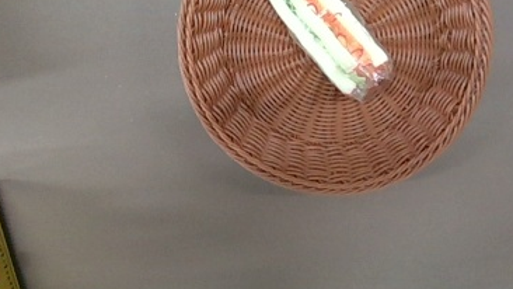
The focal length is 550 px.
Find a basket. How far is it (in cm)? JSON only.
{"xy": [265, 101], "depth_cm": 56.5}
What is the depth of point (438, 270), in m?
0.631
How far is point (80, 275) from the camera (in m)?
0.641
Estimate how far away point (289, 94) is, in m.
0.561
